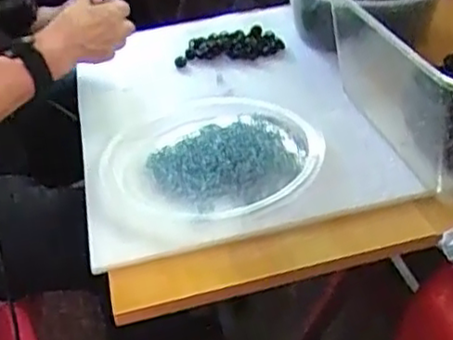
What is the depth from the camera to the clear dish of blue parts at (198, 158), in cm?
71.7
